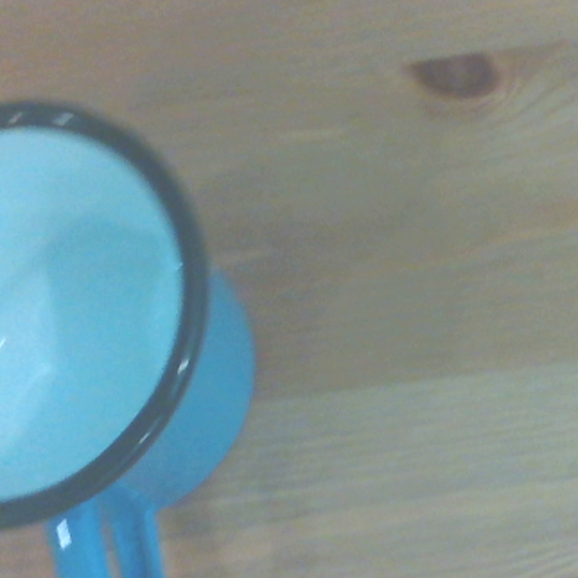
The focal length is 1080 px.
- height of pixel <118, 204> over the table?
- It's 5.7cm up.
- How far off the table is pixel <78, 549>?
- Its height is 5.8cm.
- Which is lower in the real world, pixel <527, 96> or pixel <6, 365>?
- It's pixel <527, 96>.
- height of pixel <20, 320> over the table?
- Its height is 2.9cm.
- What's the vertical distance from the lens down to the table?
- It's 29.8cm up.
